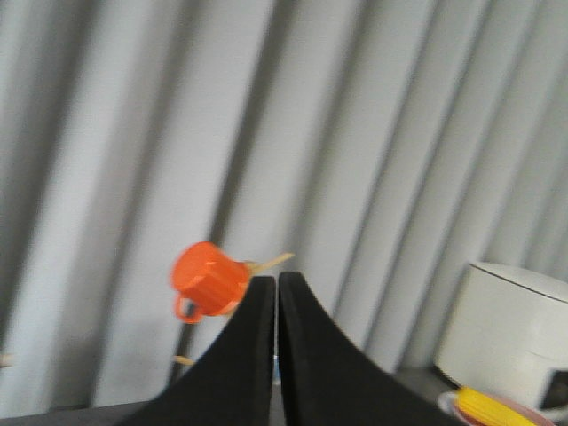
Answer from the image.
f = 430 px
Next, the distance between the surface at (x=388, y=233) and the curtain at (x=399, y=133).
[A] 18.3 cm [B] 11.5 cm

A

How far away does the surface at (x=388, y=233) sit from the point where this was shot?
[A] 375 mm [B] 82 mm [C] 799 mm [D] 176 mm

C

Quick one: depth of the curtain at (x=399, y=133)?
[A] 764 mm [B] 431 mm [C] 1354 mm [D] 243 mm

A

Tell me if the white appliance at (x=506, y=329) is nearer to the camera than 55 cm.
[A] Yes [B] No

B

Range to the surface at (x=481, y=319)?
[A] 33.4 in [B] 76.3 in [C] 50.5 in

A

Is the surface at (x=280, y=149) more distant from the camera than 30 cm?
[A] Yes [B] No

A

